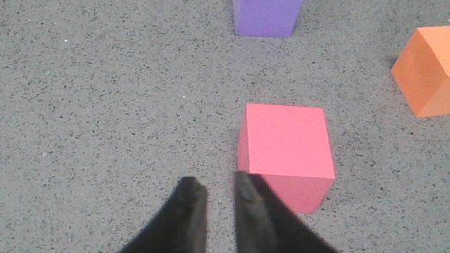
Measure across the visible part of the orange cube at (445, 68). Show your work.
True size ≈ 8.1 cm
Opposite edges: (442, 26), (449, 112)
Size in pixels = √((449 − 442)² + (112 − 26)²) = 86 px
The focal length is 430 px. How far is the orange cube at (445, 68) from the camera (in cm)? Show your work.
Depth = focal length × true size ÷ size in pixels = 430 × 8.1 ÷ 86 = 40.5 cm
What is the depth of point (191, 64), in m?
0.429
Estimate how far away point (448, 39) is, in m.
0.395
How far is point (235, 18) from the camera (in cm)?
45.7
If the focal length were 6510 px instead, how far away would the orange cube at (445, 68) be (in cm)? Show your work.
Depth = focal length × true size ÷ size in pixels = 6510 × 8.1 ÷ 86 = 613.2 cm
